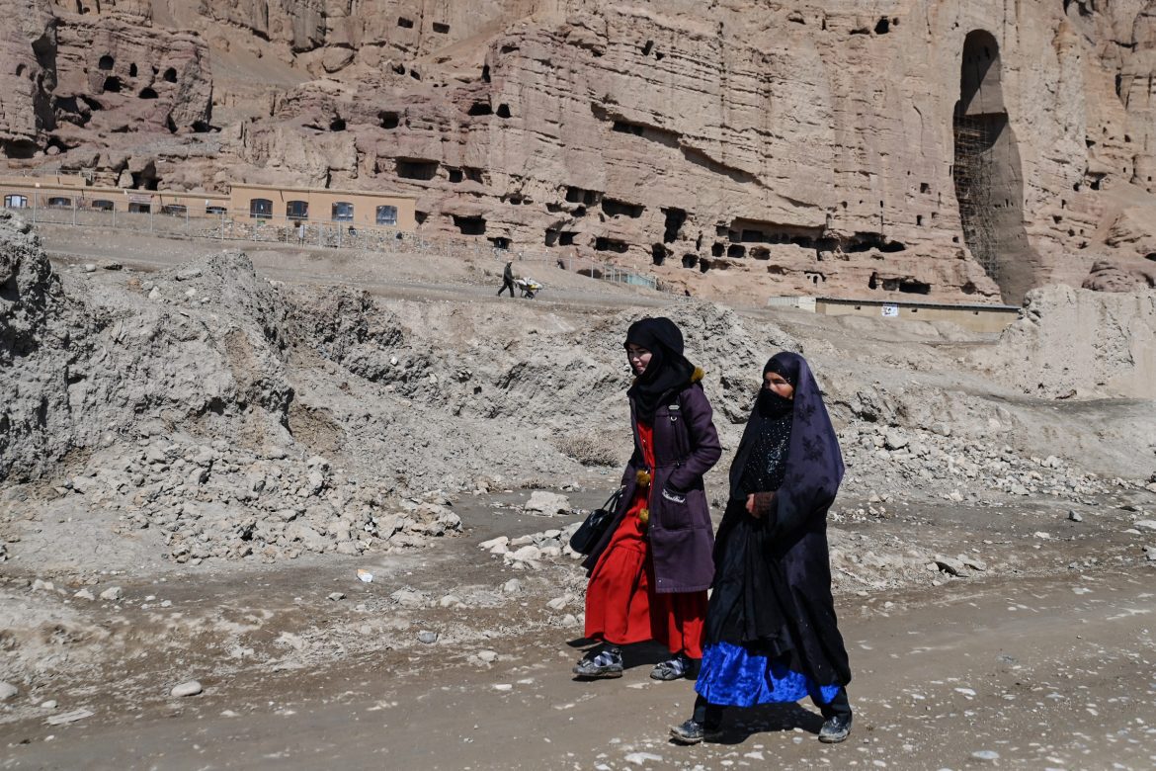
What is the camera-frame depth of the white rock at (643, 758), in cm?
439.1
